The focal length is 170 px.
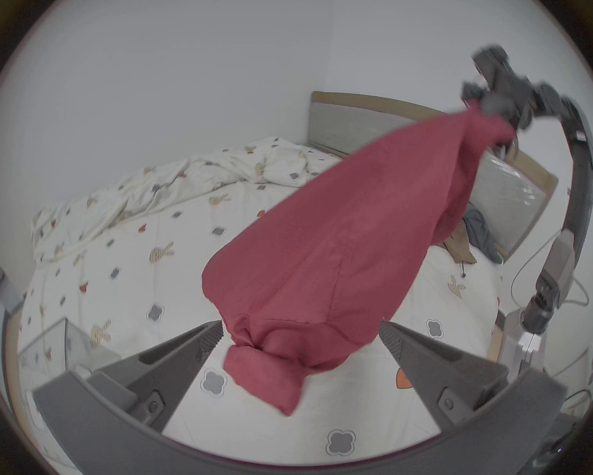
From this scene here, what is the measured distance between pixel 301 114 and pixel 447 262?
128.7 cm

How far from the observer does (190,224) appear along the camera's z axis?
0.480 meters

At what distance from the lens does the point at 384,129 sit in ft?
2.376

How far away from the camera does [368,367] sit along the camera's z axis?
0.734 ft

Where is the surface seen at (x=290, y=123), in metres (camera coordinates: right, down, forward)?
(-0.048, -0.839, 1.086)

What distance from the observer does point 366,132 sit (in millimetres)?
823

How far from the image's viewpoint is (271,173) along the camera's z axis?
2.165 feet

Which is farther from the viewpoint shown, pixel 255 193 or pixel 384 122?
pixel 384 122

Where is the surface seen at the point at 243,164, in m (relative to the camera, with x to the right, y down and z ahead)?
(-0.224, -0.309, 0.661)

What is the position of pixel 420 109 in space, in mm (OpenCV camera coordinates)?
(589, -614, 556)

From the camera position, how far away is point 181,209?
0.543 m

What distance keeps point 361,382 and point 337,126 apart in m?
1.243

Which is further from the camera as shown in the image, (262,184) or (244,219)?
(262,184)

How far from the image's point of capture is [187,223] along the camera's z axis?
0.486 meters

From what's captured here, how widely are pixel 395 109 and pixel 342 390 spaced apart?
3.605 ft

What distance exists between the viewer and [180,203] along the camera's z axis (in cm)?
57.1

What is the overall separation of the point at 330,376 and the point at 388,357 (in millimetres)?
110

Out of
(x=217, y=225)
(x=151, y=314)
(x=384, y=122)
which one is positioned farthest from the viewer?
(x=384, y=122)

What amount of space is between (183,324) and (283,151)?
73.8 centimetres

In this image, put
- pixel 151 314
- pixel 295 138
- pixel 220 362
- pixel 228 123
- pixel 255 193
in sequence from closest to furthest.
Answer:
1. pixel 220 362
2. pixel 151 314
3. pixel 255 193
4. pixel 228 123
5. pixel 295 138

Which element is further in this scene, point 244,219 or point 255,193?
point 255,193

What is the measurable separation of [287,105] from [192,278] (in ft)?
4.003

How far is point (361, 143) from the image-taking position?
88.1 cm
